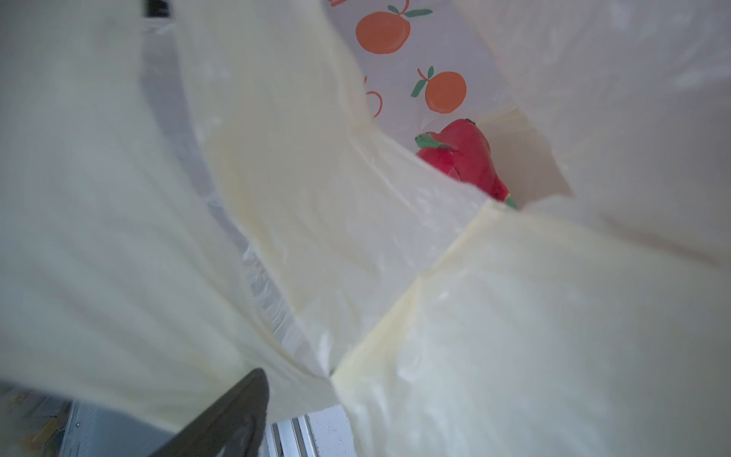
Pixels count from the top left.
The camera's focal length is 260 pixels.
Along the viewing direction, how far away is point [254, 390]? Its depth is about 8.1 centimeters.
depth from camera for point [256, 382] 8.2 centimeters, roughly.
